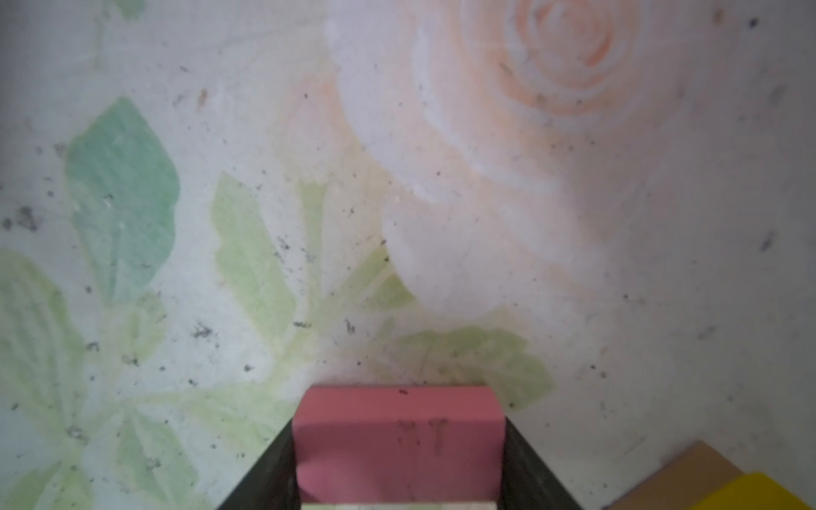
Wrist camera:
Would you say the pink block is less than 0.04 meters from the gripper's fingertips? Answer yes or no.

yes

